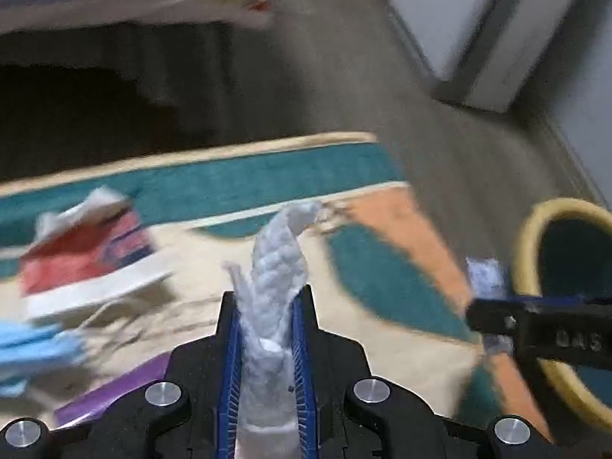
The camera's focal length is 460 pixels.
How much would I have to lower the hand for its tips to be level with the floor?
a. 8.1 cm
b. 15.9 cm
b
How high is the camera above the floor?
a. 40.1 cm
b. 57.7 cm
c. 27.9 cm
c
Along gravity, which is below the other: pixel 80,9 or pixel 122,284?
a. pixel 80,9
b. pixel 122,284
b
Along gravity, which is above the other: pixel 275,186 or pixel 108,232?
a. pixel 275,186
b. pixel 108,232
b
